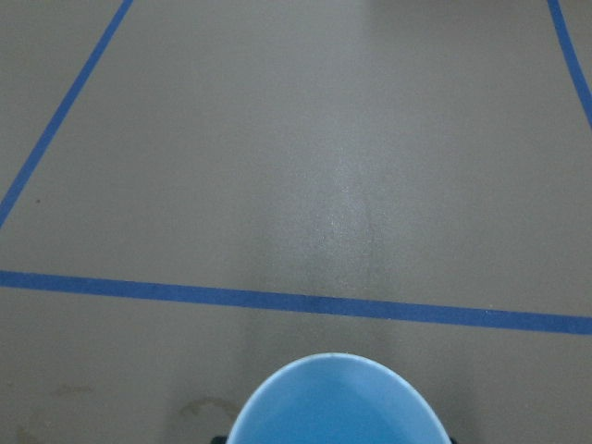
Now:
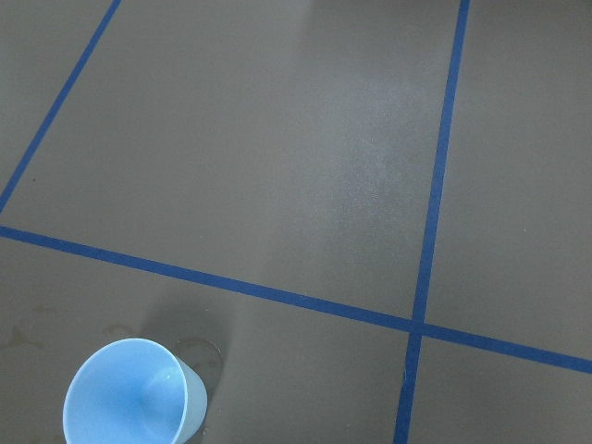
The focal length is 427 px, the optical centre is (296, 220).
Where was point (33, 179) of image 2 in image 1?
[38, 201]
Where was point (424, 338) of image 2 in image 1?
out of view
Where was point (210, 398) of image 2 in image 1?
out of view
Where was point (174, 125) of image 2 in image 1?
[233, 115]
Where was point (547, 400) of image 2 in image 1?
out of view
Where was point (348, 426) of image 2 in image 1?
out of view
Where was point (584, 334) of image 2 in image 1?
out of view
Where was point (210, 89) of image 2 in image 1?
[271, 73]
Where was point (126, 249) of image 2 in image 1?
[195, 278]
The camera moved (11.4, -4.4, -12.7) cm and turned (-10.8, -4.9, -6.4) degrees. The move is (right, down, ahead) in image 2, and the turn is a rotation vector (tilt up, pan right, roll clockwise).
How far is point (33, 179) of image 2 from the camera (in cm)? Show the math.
Same point in image 1: (38, 201)
Lens distortion: small
With the camera's turn undone = (38, 201) rotated by (10.8, 4.9, 6.4) degrees = (86, 95)
Shift in y = 95 - 179 = -84 px
Pixels from centre = 95 - 220 = -125 px
Depth = (focal length * move down - pixels from centre * move ahead) / shift = (427 * (-4.4) - (-125) * (-12.7)) / (-84) = (-1878.8 - 1587.5) / (-84) = -3466.3 / (-84) = 41.3 cm
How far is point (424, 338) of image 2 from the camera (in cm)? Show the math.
Same point in image 1: out of view, so can't triangulate
Depth by eye ~ 33.5 cm
